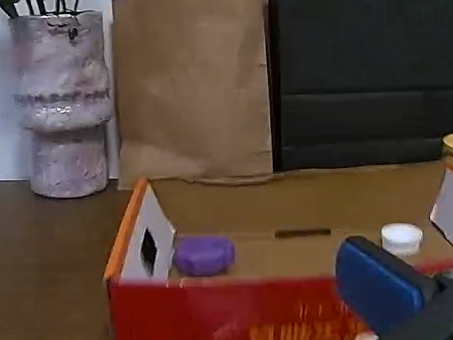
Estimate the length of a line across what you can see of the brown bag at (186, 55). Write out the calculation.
Physical size ≈ 20.9 cm
Opposite edges: (113, 60), (265, 51)
Size in pixels = sqrt((265 - 113)^2 + (60 - 51)^2) = 152 px
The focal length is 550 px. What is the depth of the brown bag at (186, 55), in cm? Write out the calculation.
Distance = focal length * physical size / size in pixels = 550 * 20.9 / 152 = 75.6 cm
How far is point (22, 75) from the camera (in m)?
0.69
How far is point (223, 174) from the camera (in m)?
0.72
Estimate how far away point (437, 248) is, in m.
0.48
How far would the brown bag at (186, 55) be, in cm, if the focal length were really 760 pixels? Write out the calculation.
Distance = focal length * physical size / size in pixels = 760 * 20.9 / 152 = 104.5 cm
